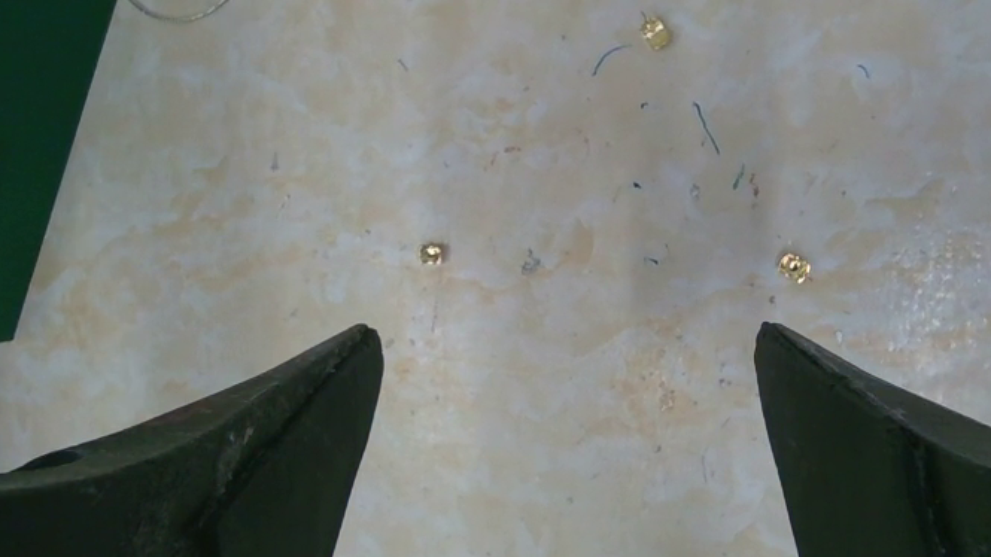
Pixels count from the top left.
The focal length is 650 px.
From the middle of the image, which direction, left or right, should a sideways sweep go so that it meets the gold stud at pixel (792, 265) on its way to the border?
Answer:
right
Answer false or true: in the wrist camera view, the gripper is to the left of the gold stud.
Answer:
true
